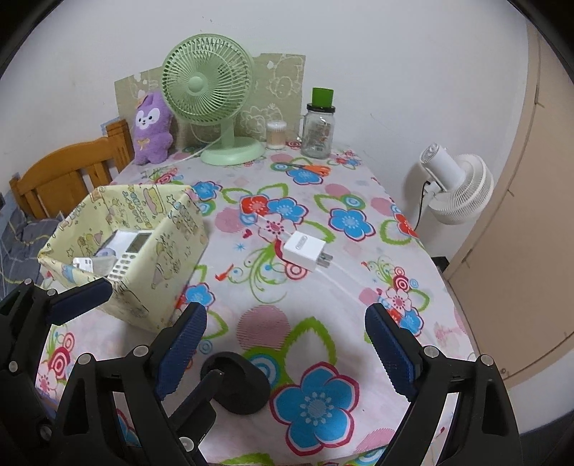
Along the camera's viewing axis, pixel (398, 288) is 267mm out.
In camera coordinates, pixel (368, 233) has a depth of 343mm.
The range from the camera to pixel (198, 168) is 488mm.
From the viewpoint of this photo, pixel (114, 188) is 250mm away.
As the crow flies, pixel (398, 288) to pixel (458, 266) is 1206mm.
Along the depth axis, pixel (458, 266) lies beyond pixel (399, 269) by 759mm.
